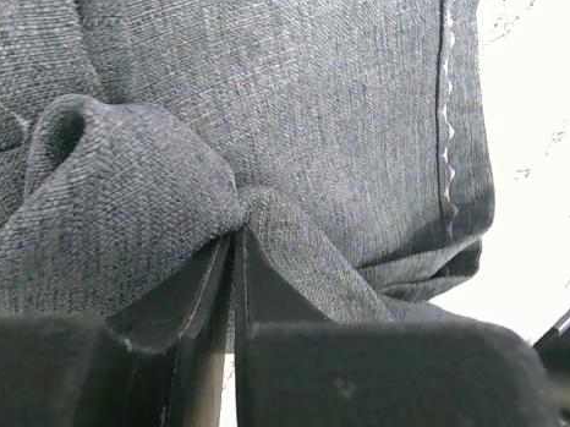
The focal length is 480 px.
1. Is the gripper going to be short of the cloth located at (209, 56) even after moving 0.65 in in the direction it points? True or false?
True
